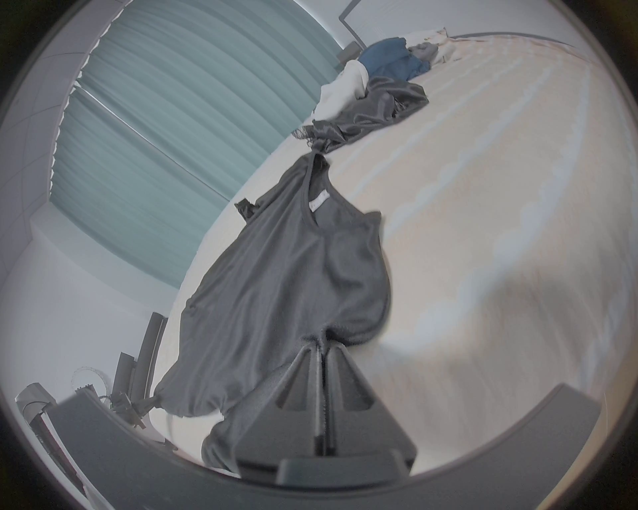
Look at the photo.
<question>How far does the camera sit from the point at (458,143)? (Unit: meters)</question>
<answer>0.116</answer>
<question>I need the depth offset of the point at (251,162) relative to the point at (318,275), please. (Unit: meters)</question>
<answer>1.232</answer>
<question>distance camera the point at (170,343)
(Unit: meters)</question>
<answer>0.483</answer>
<question>At what distance from the camera does the point at (237,124) appear? (Unit: meters)</question>
<answer>1.132</answer>
<question>Along the viewing direction, how far away is the point at (359,133)? (Unit: meters)</question>
<answer>0.245</answer>
<question>Say the depth of the point at (372,135). (Unit: meters)</question>
<answer>0.228</answer>
